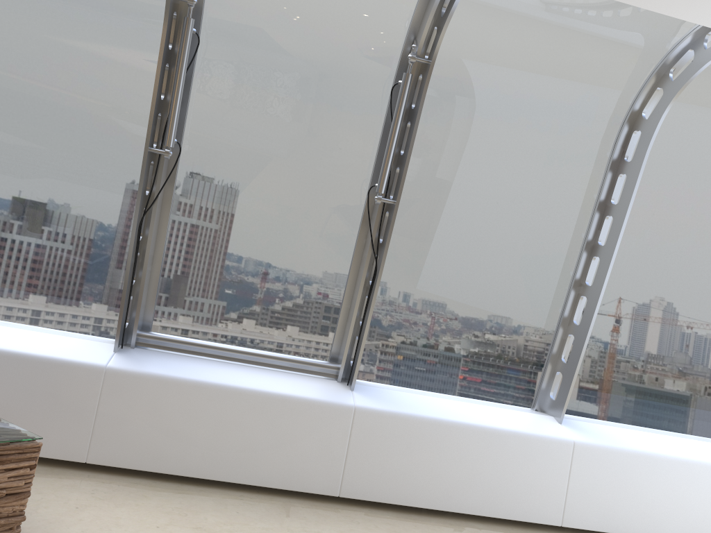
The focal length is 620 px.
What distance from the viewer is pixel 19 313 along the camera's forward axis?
408 centimetres

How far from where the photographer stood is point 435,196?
13.8 ft

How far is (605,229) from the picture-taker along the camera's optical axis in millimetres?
4384

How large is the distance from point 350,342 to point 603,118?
7.63ft

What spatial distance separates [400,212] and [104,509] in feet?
8.22

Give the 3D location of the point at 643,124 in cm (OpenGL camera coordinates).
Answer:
(191, 94, -408)

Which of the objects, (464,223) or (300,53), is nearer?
(300,53)

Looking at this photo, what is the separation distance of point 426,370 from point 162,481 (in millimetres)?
1938

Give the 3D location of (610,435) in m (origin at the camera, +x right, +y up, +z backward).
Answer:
(1.82, -1.21, -4.40)

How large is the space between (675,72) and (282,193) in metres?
2.66

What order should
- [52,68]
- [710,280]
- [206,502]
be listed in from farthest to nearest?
[710,280], [52,68], [206,502]

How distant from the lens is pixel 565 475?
13.7 feet

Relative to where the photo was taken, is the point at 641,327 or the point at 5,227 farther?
the point at 641,327

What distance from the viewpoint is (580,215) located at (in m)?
4.37

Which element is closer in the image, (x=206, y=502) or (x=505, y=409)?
(x=206, y=502)

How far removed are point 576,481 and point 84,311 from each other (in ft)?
11.5

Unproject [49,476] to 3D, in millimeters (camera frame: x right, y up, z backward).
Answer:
(-1722, -1182, -3466)

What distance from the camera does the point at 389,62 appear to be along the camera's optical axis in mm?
3948

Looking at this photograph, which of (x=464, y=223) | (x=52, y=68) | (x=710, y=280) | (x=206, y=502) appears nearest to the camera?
(x=206, y=502)

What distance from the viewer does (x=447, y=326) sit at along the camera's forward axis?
4453 mm

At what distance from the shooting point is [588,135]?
4.24m

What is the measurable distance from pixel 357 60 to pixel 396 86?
0.96ft

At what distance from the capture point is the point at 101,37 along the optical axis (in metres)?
3.74
